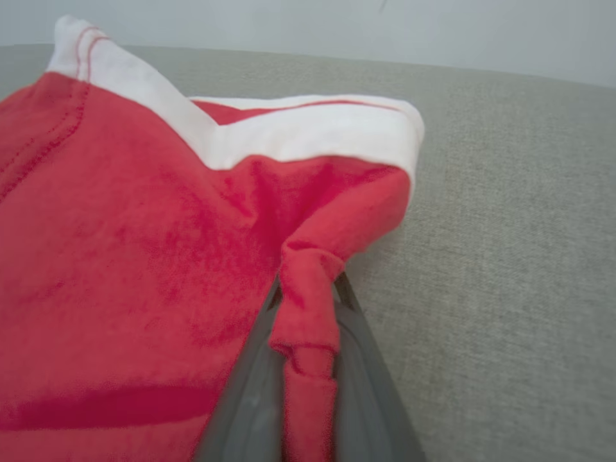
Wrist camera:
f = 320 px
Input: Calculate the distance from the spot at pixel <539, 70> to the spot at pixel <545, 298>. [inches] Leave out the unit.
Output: 14.7
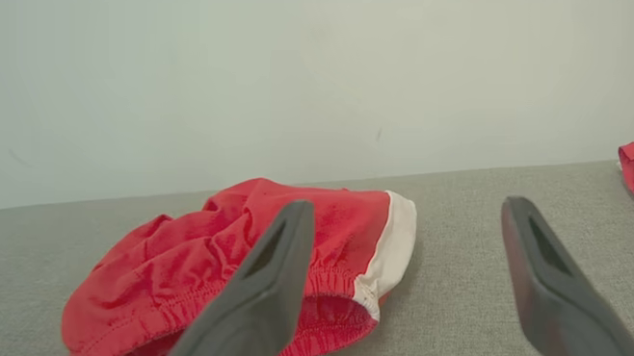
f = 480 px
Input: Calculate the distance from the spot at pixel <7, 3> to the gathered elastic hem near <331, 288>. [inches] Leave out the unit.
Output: 29.1
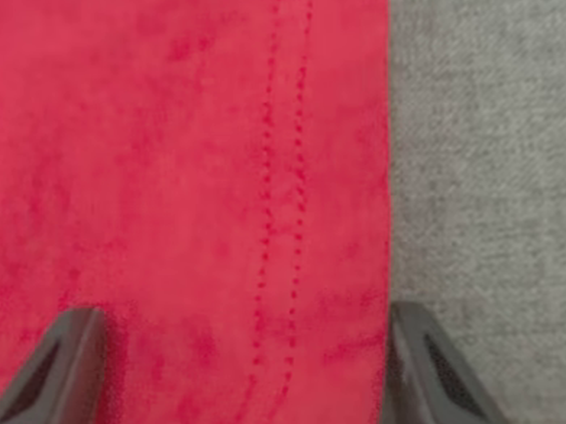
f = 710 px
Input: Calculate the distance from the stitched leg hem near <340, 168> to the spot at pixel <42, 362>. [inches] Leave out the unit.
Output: 2.1
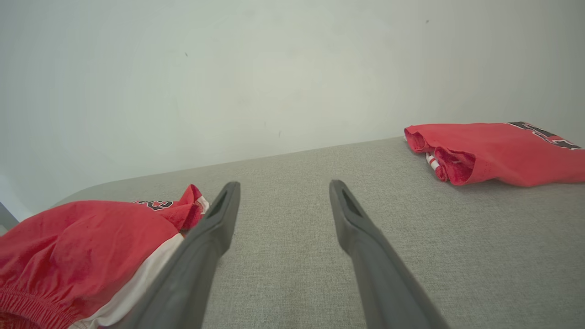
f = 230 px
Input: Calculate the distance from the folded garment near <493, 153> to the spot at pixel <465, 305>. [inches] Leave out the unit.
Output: 8.0
